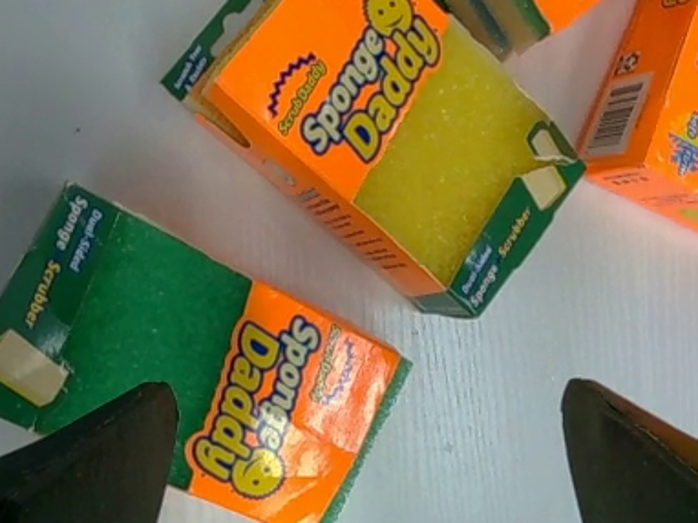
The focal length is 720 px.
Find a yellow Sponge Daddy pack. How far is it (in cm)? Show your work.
Pixel: (355, 92)
Edge pixels: (308, 209), (465, 30)
Size in pixels = √((465 - 308)² + (209 - 30)²) = 238 px
True size ≈ 7.9 cm
Depth = focal length × true size / size in pixels = 720 × 7.9 / 238 = 23.9 cm
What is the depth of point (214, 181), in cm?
25.9
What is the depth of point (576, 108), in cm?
30.0
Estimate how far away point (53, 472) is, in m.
0.096
